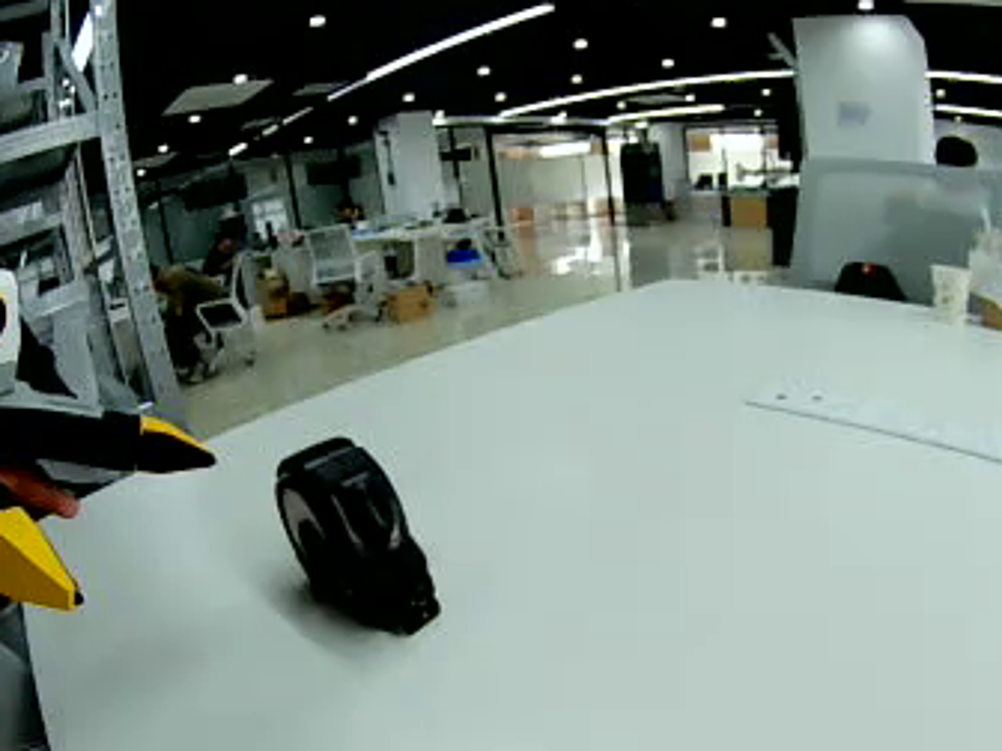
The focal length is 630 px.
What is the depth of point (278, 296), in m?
4.749
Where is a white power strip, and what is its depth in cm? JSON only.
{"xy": [803, 400], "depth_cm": 52.9}
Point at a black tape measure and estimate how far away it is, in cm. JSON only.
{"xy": [347, 520], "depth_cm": 29.8}
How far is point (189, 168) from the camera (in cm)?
462.6
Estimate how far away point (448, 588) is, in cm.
33.9
